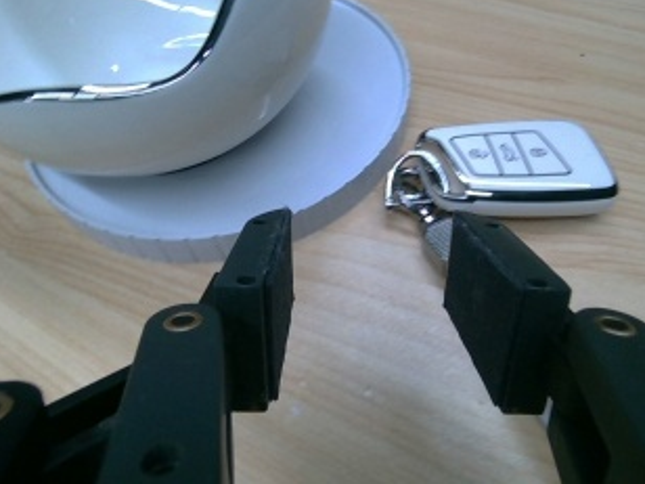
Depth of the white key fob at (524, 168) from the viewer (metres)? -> 0.158 m
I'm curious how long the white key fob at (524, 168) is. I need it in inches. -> 3.0 in
